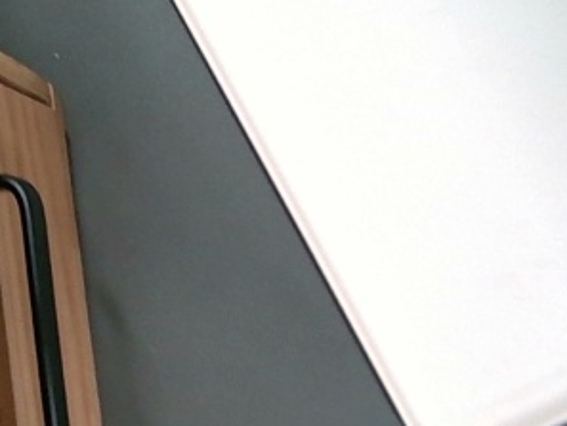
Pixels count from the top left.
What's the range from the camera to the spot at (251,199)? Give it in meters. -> 0.446
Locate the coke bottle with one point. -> coke bottle not visible
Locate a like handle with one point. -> (46,358)
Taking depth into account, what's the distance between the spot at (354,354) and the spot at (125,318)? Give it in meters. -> 0.142
